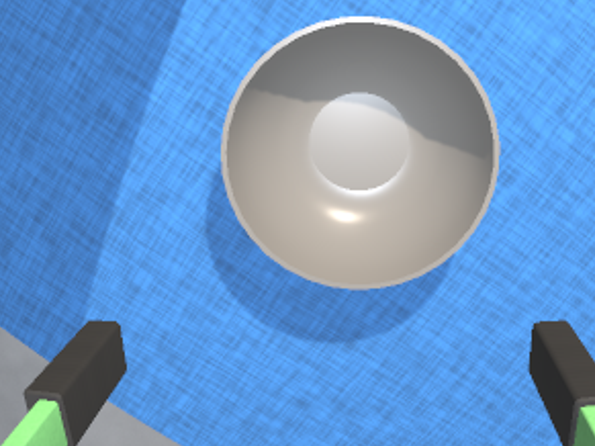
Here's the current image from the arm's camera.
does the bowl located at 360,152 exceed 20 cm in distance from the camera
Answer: yes
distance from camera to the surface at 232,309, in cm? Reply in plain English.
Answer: Looks like 41.4 cm.
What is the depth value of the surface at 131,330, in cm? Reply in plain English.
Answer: Approximately 42.5 cm.
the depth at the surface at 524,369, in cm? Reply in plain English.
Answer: Looks like 41.4 cm.
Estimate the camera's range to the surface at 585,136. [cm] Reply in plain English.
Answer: The camera is 36.3 cm from the surface at 585,136.
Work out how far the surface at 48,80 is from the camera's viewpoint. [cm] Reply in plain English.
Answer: That's 37.8 cm.
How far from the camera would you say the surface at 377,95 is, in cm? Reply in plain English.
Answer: Maybe 36.2 cm.
